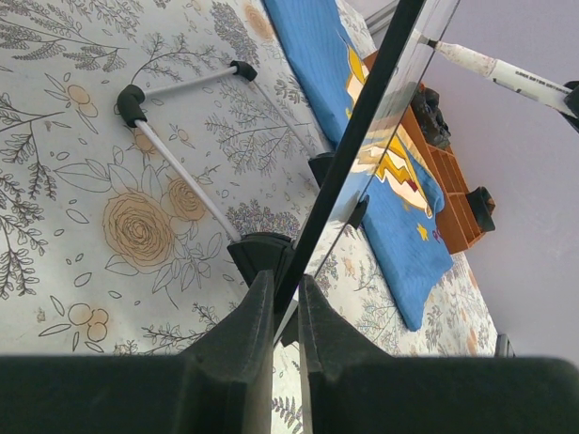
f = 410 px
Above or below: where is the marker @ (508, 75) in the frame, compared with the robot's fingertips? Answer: above
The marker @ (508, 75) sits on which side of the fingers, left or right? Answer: right
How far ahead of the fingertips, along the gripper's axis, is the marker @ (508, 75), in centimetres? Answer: 9.6
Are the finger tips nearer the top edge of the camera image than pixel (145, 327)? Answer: yes
